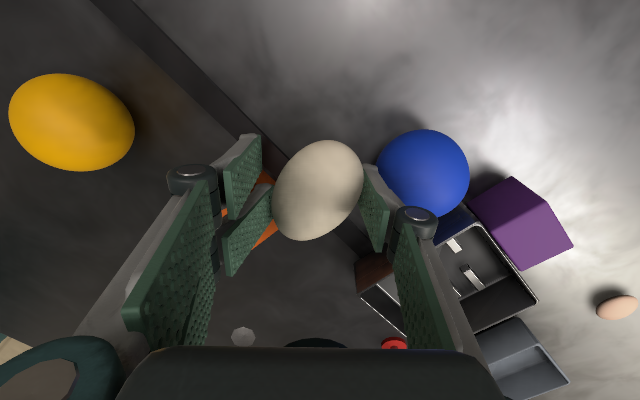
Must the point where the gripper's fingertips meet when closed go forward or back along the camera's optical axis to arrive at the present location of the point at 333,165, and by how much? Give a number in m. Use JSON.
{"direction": "back", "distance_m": 0.022}

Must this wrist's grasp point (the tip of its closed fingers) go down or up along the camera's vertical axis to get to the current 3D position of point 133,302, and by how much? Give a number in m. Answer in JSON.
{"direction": "down", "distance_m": 0.027}

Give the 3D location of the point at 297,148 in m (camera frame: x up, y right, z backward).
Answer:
(0.043, -0.019, -0.224)

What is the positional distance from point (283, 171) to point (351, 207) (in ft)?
0.161

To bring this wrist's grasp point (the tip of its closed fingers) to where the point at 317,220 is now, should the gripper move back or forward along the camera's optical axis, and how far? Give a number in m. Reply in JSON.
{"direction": "back", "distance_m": 0.019}

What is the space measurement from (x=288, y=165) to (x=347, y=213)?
4.8cm

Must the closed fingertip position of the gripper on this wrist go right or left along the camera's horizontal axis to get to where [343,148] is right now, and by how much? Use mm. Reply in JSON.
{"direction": "right", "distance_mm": 21}

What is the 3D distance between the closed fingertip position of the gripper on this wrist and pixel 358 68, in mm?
97

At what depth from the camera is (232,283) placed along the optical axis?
309 mm

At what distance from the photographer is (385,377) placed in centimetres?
2.2

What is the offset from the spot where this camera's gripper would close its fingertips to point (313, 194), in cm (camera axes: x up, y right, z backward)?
(-0.2, 0.3, 2.3)

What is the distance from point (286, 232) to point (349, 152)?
0.212 ft

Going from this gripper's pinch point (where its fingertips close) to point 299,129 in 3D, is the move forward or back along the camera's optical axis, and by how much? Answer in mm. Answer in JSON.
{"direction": "forward", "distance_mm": 40}

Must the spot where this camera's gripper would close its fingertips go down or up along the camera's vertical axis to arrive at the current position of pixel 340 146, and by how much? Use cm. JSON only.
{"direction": "up", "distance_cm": 2.7}

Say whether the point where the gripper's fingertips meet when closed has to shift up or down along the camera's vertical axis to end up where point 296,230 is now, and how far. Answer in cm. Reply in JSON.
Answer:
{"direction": "down", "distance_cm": 2.4}

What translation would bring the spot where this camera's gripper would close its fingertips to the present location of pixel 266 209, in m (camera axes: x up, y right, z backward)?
(-0.012, -0.029, -0.004)

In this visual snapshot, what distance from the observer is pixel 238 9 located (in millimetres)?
178

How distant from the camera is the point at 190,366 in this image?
0.022 metres

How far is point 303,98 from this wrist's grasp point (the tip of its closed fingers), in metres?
0.077

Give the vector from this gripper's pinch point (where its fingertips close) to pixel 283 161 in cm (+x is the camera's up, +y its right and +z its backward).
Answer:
(2.7, -2.4, -5.0)
